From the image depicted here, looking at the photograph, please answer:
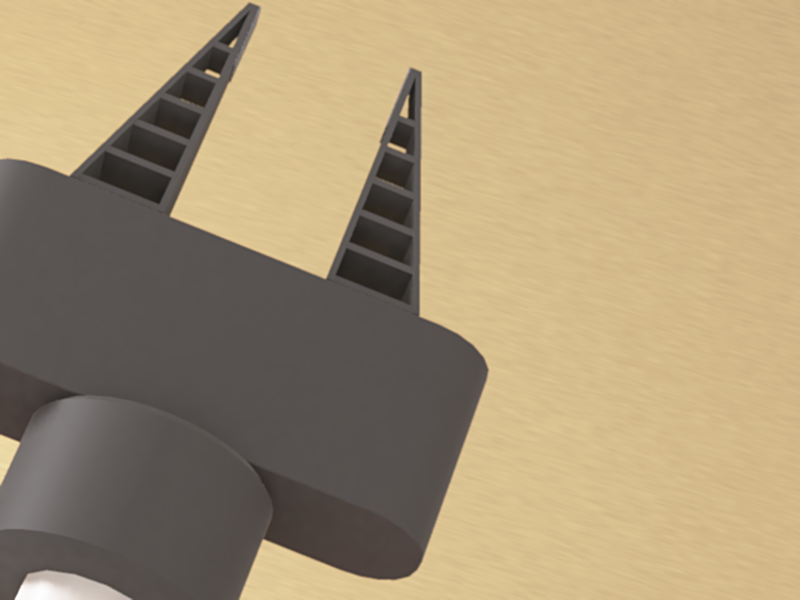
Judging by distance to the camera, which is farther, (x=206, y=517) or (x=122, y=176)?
(x=122, y=176)

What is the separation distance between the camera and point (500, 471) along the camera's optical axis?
1.847 metres

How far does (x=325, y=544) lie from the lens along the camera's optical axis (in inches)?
27.81

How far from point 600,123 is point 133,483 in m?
1.331

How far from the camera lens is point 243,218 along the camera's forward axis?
190.4 centimetres

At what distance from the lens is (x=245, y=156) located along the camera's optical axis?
1922 mm

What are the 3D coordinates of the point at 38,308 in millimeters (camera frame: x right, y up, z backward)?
(-101, -2, -686)

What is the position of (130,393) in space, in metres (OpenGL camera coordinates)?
(-0.074, -0.026, -0.680)

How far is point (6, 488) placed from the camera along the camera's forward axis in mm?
668

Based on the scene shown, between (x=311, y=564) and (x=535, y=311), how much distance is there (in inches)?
10.37

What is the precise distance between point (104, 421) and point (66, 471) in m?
0.017

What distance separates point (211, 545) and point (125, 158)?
0.428ft

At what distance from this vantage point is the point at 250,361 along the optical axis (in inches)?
27.23

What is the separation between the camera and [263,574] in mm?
1808

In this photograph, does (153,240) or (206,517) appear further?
(153,240)

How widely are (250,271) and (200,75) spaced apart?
0.252 feet

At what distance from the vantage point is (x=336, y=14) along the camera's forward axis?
1969 mm

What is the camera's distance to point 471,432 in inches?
73.08

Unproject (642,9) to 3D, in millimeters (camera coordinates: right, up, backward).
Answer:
(196, 234, -1988)

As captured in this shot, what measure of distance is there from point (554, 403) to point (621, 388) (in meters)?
0.053
